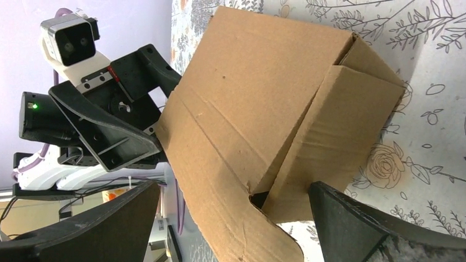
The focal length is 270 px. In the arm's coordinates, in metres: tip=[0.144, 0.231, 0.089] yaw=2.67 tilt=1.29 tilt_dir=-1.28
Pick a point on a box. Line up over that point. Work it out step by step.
Box: pixel (284, 96)
Where the gripper would land: (240, 184)
Error right in the image ≈ 0.013 m
Error up in the image ≈ 0.048 m
Image right, in the arm's axes = (cos(yaw), sin(yaw)) = (cos(2.67), sin(2.67)) = (-0.891, 0.454)
Image up, in the arm's axes = (-sin(yaw), cos(yaw)) = (-0.454, -0.891)
Move = error right × image right + error up × image up = 0.013 × (-0.891, 0.454) + 0.048 × (-0.454, -0.891) = (-0.033, -0.037) m
Goal = tip + move = (0.144, 0.231) + (-0.033, -0.037) = (0.111, 0.194) m
Distance to move = √((-0.033)² + (-0.037)²) = 0.050 m
Lined up before the move (within 0.02 m)? 0.050 ≥ 0.02, so no
